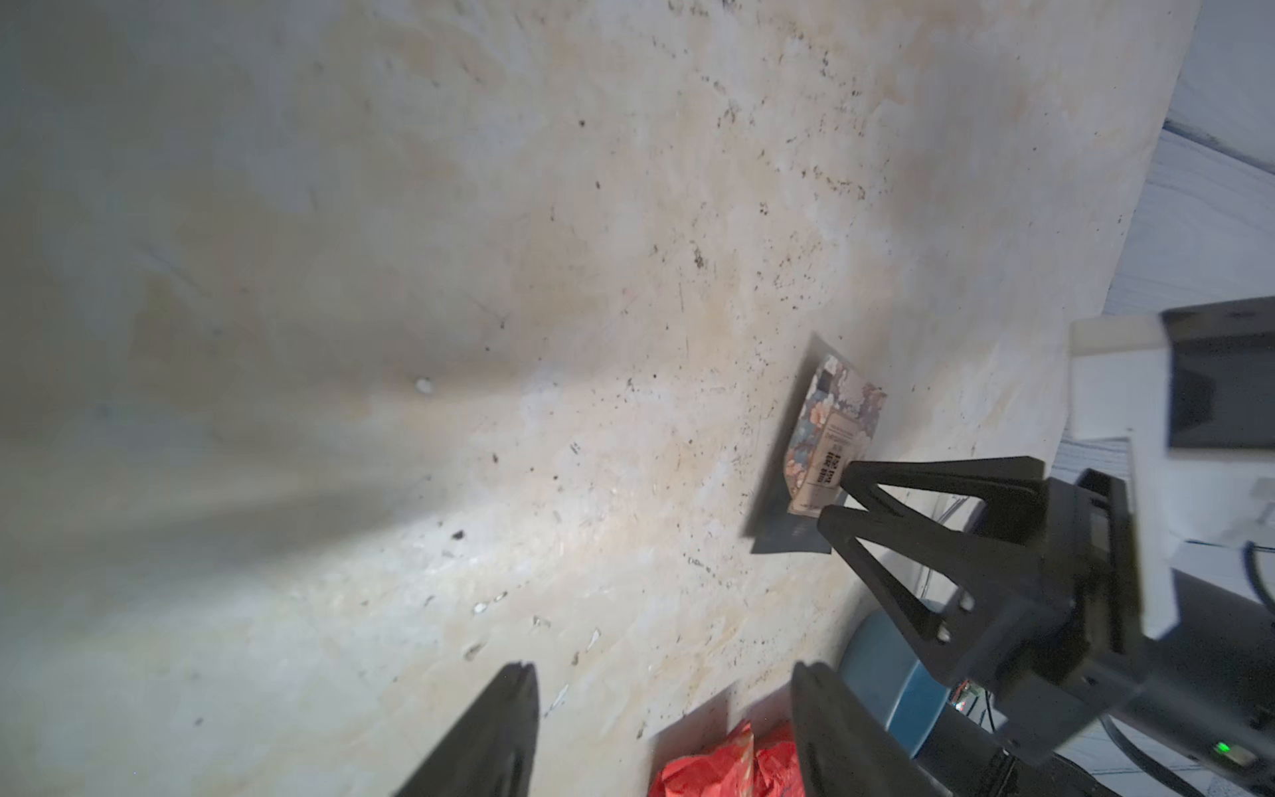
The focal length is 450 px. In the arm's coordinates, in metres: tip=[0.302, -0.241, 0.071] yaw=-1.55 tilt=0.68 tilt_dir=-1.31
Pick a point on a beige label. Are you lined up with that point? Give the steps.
Beige label: at (839, 446)
Going straight down, the gripper lands at: (539, 548)
Error right in the picture ≈ 0.149 m
Error up in the picture ≈ -0.001 m
Picture right, in the arm's axes = (cos(yaw), sin(yaw)) = (cos(-1.55), sin(-1.55)) = (0.021, -1.000)
Picture up, in the arm's axes = (-sin(yaw), cos(yaw)) = (1.000, 0.021)
Move = error right × picture right + error up × picture up = 0.149 × (0.021, -1.000) + (-0.001) × (1.000, 0.021) = (0.002, -0.149) m
Goal = tip + move = (0.302, -0.241) + (0.002, -0.149) = (0.304, -0.390) m
Distance to move = √(0.002² + (-0.149)²) = 0.149 m
Lined up (within 0.02 m)? 0.149 ≥ 0.02, so no
